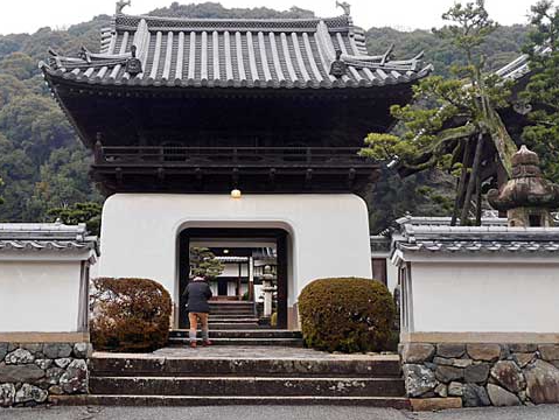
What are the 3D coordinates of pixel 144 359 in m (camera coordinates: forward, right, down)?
(7.88, -1.65, 1.82)

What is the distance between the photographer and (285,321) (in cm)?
1397

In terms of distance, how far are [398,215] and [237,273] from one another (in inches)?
347

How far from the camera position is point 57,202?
32532 mm

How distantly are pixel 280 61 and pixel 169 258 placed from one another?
526cm

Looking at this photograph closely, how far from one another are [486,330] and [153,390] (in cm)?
387

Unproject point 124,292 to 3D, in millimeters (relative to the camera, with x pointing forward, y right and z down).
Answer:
(8984, -2160, 1145)

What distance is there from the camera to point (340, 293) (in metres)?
9.50

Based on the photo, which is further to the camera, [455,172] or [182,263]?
[182,263]

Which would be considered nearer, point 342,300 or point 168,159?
point 342,300

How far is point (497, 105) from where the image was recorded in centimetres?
1077

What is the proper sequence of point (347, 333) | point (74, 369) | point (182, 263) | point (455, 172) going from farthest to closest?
point (182, 263)
point (455, 172)
point (347, 333)
point (74, 369)

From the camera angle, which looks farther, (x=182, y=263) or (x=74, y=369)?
(x=182, y=263)

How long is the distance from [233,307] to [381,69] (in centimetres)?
1548

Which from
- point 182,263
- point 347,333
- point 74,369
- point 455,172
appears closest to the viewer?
point 74,369

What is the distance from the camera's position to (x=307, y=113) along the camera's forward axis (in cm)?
1301

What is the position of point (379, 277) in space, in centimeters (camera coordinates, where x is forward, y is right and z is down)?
(1536, 229, 154)

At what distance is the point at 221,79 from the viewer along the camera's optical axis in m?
12.2

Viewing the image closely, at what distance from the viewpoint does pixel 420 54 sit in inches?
498

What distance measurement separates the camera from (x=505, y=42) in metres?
36.8

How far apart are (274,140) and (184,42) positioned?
3.79 m

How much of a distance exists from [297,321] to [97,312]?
513cm

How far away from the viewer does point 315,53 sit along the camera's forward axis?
1521 centimetres
